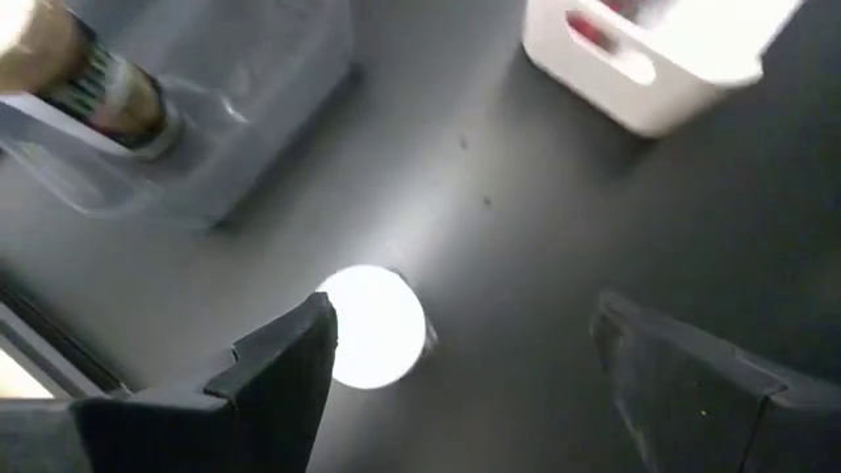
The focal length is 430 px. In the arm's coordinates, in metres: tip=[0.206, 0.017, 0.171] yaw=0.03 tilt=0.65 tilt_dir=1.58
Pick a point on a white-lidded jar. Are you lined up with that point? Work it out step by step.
White-lidded jar: at (372, 326)
Going straight down, the gripper lands at: (437, 348)
Error right in the picture ~ -0.029 m
Error up in the picture ~ 0.002 m
Picture right, in the arm's axes = (cos(yaw), sin(yaw)) = (cos(0.03), sin(0.03)) = (1.000, 0.030)
Picture up, in the arm's axes = (-sin(yaw), cos(yaw)) = (-0.030, 1.000)
Move = error right * picture right + error up * picture up = -0.029 * (1.000, 0.030) + 0.002 * (-0.030, 1.000) = (-0.029, 0.001) m
Goal = tip + move = (0.206, 0.017) + (-0.029, 0.001) = (0.177, 0.018) m
Length of the move = sqrt((-0.029)**2 + 0.001**2) = 0.029 m
Lined up (within 0.02 m)? 0.029 >= 0.02, so no
